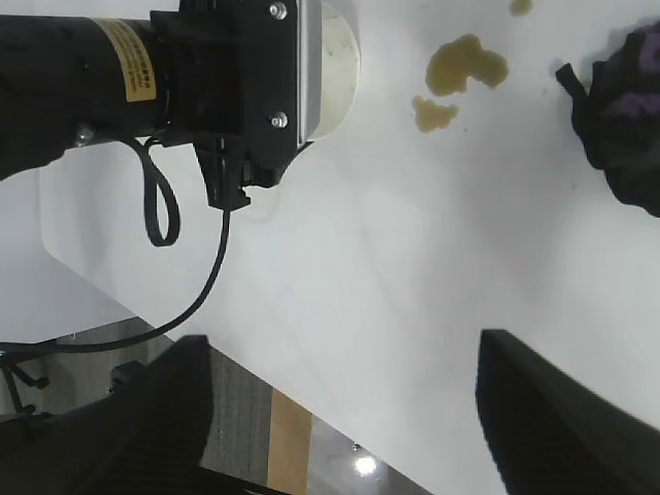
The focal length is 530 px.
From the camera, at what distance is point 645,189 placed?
0.774 ft

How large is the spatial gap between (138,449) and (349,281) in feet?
1.057

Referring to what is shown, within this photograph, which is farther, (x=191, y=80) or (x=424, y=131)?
(x=424, y=131)

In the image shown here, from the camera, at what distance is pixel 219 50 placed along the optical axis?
0.709ft

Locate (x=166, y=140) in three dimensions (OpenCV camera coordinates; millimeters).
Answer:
(-77, -44, 245)

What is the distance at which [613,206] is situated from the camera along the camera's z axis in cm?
28.2

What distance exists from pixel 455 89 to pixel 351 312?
178mm

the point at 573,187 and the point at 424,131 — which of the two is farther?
the point at 424,131

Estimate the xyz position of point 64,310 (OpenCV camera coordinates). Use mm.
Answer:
(-429, 120, 850)

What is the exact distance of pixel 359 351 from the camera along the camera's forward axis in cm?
40.2

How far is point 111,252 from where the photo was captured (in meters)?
0.626

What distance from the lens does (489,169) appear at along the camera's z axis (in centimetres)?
32.3

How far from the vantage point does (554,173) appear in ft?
0.982

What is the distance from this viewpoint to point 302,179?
0.422 meters

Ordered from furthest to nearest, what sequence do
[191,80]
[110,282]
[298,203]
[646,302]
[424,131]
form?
[110,282]
[298,203]
[424,131]
[646,302]
[191,80]

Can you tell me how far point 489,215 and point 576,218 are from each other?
5.0 centimetres

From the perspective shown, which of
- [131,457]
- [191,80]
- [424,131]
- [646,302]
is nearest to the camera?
[131,457]

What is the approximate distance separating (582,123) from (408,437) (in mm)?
246

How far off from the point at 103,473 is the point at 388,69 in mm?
332

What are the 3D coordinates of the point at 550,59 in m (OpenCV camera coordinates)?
(0.119, -0.097, 0.294)

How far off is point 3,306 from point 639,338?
0.832m

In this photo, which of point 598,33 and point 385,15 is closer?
point 598,33

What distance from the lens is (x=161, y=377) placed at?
0.096 meters
